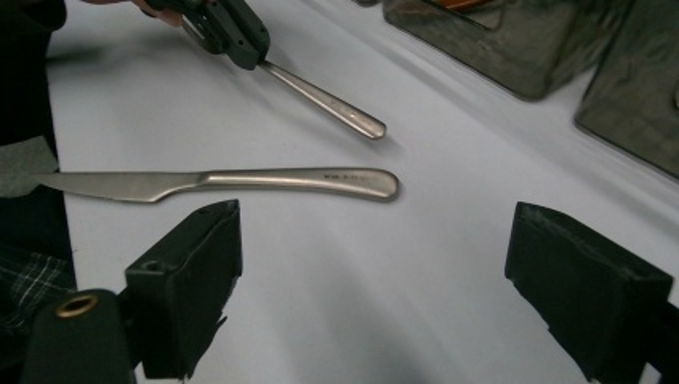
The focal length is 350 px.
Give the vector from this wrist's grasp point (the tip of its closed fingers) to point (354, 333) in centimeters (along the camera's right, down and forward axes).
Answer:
(-0.2, 5.2, 3.1)

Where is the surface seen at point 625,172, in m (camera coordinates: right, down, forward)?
(0.139, -0.010, 0.168)

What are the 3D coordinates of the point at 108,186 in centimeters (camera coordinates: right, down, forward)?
(-14.0, -0.3, 20.9)

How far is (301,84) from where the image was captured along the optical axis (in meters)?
0.215

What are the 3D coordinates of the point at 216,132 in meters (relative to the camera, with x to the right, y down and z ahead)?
(-0.082, -0.040, 0.233)

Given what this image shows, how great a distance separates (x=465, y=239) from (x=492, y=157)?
2.08 inches

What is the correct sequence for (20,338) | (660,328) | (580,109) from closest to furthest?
1. (660,328)
2. (580,109)
3. (20,338)

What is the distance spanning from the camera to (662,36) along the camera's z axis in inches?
5.48

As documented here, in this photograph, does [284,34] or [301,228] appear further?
[284,34]

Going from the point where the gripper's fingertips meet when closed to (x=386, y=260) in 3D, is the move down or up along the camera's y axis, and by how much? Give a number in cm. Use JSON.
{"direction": "down", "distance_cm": 2.5}

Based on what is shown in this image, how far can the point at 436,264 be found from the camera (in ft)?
0.507

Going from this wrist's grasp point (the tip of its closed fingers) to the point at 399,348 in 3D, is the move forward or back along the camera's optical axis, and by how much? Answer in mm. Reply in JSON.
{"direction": "forward", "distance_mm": 25}

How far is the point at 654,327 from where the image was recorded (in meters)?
0.062

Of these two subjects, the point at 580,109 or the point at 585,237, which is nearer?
the point at 585,237

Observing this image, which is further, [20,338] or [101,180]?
[20,338]

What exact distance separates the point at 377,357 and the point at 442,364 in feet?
0.081

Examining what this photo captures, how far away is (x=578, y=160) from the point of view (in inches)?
6.89

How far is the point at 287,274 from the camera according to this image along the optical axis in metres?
0.163

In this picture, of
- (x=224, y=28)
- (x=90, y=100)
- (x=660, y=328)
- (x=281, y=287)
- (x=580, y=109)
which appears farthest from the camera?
(x=90, y=100)

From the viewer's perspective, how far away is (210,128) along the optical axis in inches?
9.28

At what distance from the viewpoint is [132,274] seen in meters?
0.060

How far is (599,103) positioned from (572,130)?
19 mm

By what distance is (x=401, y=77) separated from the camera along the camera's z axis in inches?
9.29

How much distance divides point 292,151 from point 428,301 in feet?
0.382

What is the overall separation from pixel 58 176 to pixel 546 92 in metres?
0.302

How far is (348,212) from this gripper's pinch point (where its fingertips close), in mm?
67

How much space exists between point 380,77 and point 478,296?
15.8 centimetres
